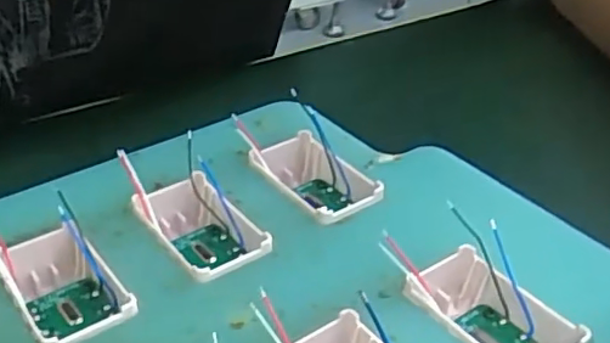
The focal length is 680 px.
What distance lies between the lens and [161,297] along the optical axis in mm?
133

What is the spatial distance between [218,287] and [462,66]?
7.44 inches

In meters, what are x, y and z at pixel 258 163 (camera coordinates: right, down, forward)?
(-0.012, -0.002, 0.169)

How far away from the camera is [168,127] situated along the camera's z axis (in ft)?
0.859

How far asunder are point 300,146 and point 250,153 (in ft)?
0.052

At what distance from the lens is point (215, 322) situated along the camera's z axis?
0.127 meters

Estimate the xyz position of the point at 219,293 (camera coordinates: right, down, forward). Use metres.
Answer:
(-0.017, 0.024, 0.133)

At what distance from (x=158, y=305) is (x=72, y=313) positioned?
0.021 m

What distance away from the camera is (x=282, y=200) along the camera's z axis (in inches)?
6.27

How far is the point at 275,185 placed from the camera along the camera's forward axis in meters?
0.163

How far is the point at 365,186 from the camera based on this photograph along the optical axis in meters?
0.166

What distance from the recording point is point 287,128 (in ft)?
0.594

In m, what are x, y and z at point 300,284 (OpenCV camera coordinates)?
(-0.001, 0.023, 0.135)

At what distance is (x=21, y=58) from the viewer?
0.644 ft

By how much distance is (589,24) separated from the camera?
0.285 metres
